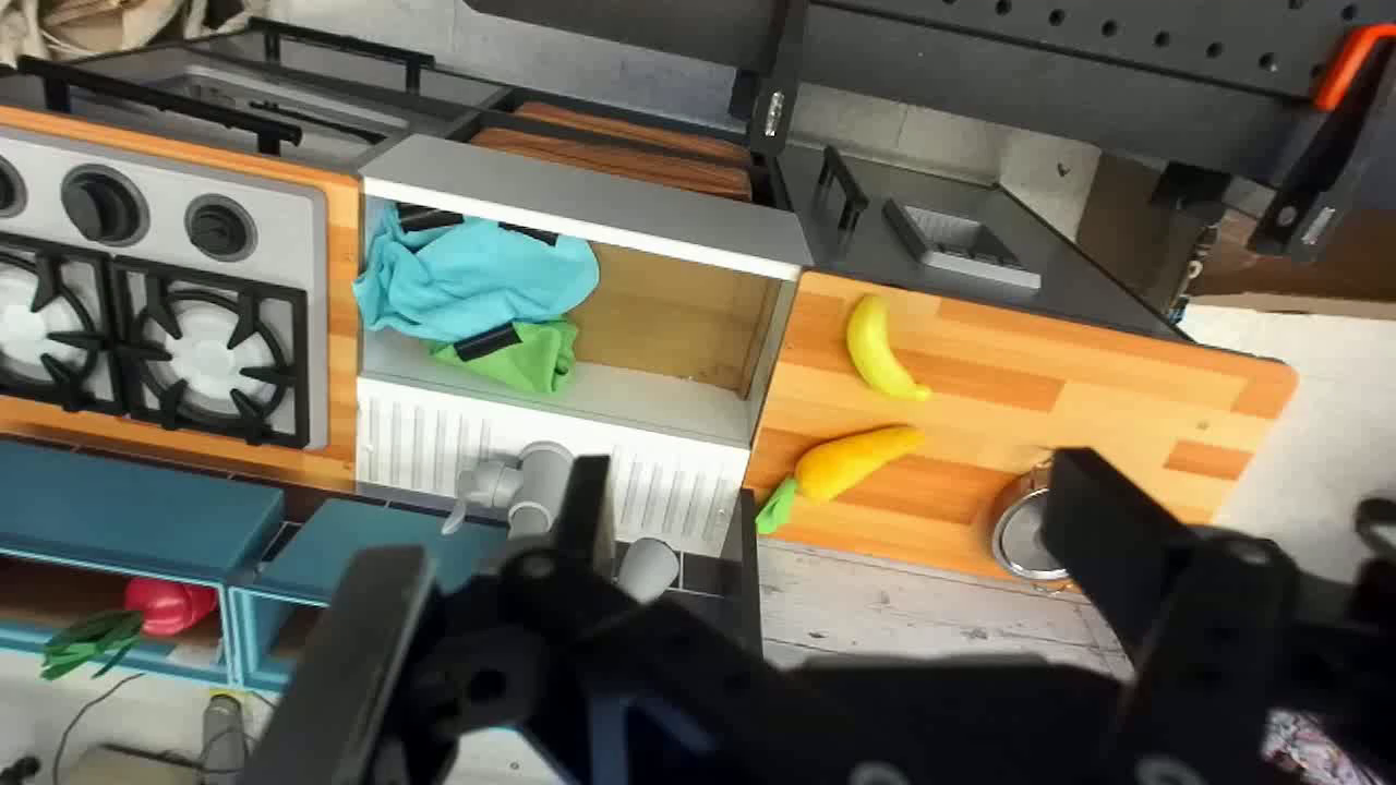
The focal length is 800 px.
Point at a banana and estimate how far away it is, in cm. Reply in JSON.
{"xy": [875, 351], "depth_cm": 62.7}
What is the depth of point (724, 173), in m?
0.89
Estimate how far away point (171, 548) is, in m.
0.60
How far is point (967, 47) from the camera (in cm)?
44.8
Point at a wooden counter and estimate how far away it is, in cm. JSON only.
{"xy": [1134, 402], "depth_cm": 65.1}
